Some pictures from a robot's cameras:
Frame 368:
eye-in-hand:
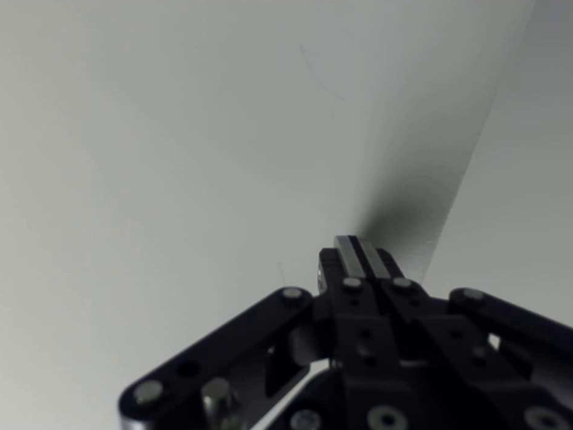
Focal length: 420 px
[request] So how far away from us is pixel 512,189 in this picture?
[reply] 649 millimeters.
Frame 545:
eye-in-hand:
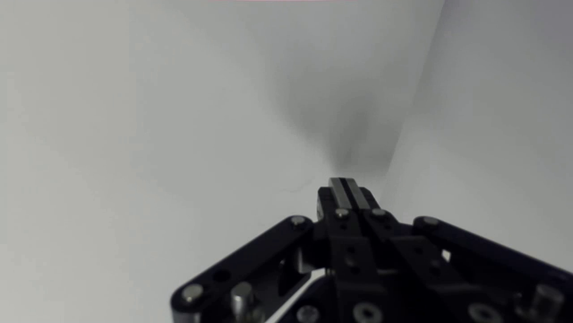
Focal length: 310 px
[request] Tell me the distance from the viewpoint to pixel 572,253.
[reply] 469 millimeters.
